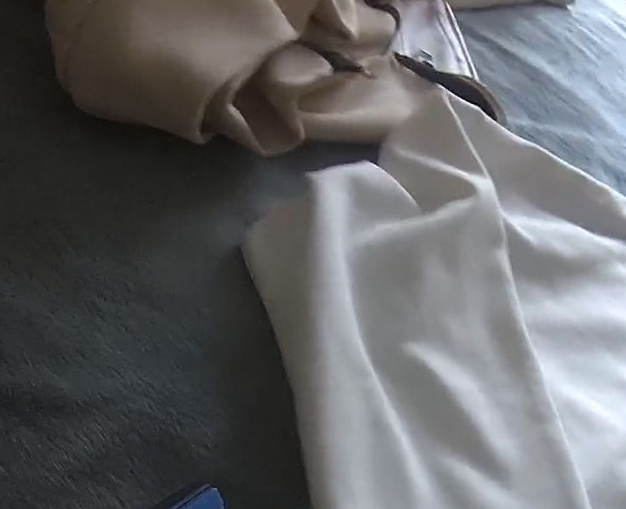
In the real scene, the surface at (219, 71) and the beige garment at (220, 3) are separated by 4.2 centimeters, point to point.
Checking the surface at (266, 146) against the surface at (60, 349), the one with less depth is the surface at (60, 349).
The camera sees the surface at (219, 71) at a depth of 26.0 centimeters.
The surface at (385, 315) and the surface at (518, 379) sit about 7.0 centimeters from each other.
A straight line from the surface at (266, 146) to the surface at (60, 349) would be 13.5 centimeters long.
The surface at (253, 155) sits 32.1 centimeters from the camera.
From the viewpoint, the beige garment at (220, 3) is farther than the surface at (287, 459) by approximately 3.8 centimeters.
